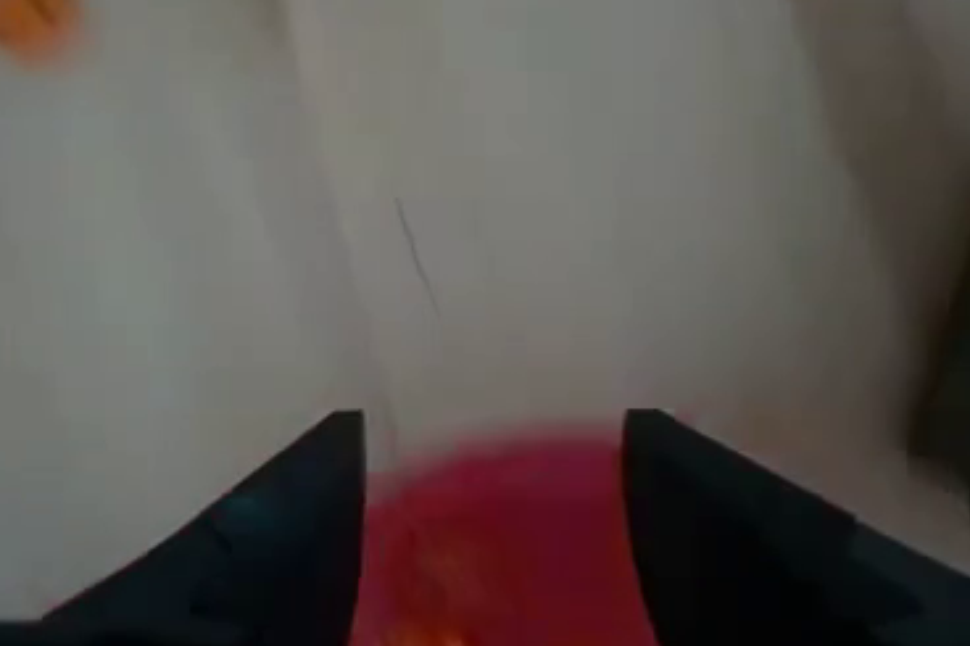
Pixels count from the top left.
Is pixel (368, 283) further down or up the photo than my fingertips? Pixel (368, 283) is further up in the photo.
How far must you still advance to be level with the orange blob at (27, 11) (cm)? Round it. Around 11 cm forward.
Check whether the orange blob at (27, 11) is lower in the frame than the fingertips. No.
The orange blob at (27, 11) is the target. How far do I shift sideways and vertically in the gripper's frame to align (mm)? Go 99 mm to the left and 48 mm up.
